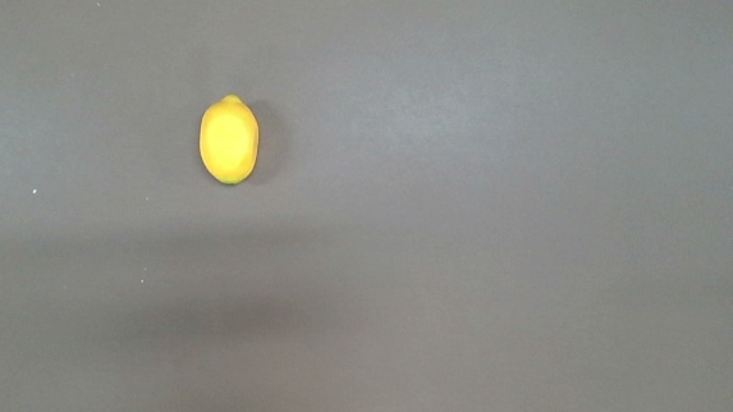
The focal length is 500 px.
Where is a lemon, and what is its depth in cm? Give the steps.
Pixel: (228, 137)
Edges: (228, 95), (228, 183)
Span in pixels = 183 - 95 = 88 px
Physical span ≈ 8.9 cm
Distance = focal length × physical span / span in pixels = 500 × 8.9 / 88 = 50.6 cm
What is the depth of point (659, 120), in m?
0.54
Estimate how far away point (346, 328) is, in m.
0.58
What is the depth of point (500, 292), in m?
0.57
